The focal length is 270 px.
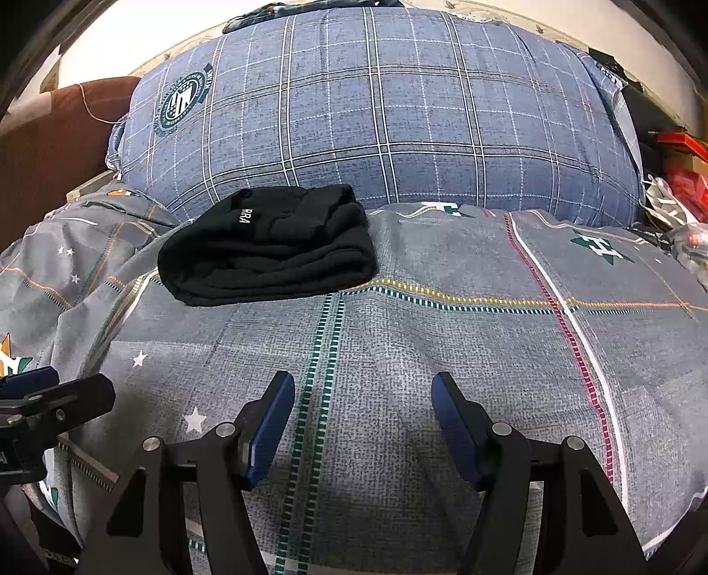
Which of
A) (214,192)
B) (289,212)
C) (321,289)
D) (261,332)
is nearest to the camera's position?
(261,332)

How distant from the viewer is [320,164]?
1.280 feet

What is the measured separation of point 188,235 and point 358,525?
21.3 cm

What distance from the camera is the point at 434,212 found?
12.67 inches

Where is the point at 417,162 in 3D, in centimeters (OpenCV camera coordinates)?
(8.9, -22.2, 38.4)

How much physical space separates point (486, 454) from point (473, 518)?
4.8 centimetres

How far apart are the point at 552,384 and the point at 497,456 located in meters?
0.09

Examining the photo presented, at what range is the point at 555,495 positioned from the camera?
4.9cm

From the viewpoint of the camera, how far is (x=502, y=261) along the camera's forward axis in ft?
0.72

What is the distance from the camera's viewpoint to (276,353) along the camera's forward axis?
0.16 m

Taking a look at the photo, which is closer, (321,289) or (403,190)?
(321,289)

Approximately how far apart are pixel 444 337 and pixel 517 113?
0.45m

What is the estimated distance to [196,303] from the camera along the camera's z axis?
198 millimetres

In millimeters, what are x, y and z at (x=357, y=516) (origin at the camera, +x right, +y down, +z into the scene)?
(-1, 89, 89)

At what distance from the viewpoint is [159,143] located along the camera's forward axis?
1.215 ft

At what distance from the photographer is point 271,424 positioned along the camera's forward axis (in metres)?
0.08

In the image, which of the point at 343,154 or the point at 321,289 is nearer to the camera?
the point at 321,289
